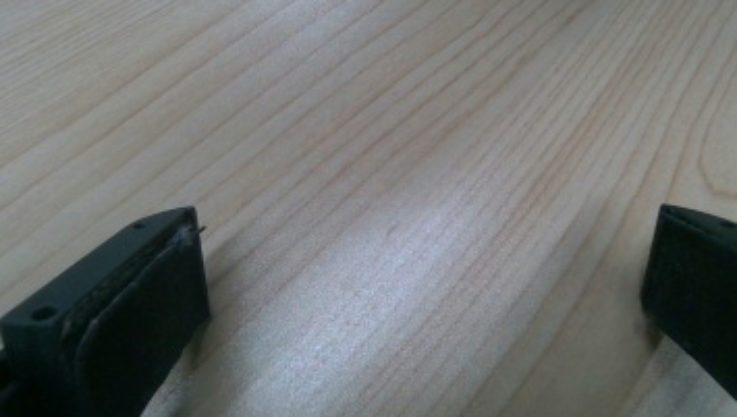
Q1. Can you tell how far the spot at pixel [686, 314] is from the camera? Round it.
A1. roughly 0.07 meters

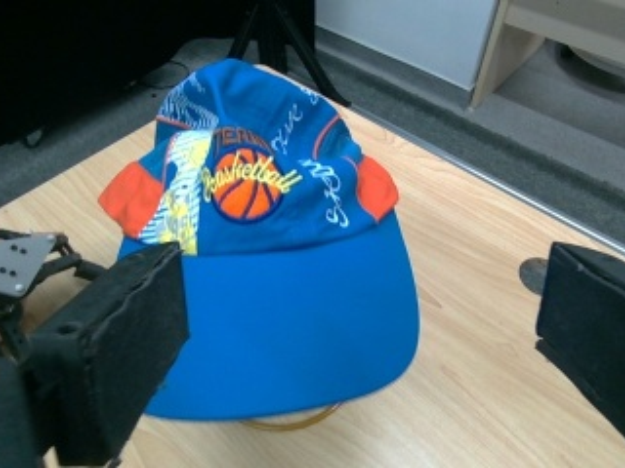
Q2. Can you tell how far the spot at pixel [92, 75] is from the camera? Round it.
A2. roughly 1.58 meters

